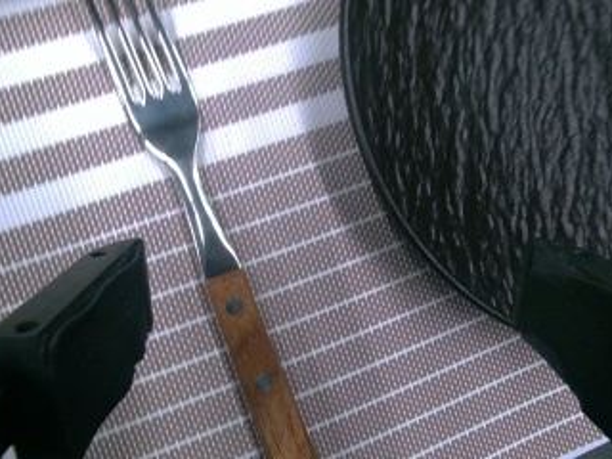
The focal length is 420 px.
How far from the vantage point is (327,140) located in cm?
15.3

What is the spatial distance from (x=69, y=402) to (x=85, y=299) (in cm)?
1.6

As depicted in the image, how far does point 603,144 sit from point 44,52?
0.676 feet

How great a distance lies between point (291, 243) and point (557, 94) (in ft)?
0.377

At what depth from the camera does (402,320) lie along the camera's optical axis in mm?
155

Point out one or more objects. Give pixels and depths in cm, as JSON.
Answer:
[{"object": "fork", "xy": [205, 230], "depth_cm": 14.4}]

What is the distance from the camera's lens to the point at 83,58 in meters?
0.140

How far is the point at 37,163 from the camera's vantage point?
137mm

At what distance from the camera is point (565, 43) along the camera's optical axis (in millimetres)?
160

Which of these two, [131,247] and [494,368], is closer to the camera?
[131,247]

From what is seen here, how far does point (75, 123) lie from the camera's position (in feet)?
0.457

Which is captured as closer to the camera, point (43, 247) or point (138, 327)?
point (138, 327)

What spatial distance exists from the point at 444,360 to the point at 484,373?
17 millimetres

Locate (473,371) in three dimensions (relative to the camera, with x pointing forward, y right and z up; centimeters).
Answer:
(15.9, 6.3, -5.4)

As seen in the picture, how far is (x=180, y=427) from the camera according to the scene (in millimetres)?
143

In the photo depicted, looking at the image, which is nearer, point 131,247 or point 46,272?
point 131,247

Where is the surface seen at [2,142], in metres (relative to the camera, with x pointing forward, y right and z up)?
(0.135, -0.102, 0.029)

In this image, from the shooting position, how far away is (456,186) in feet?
0.475
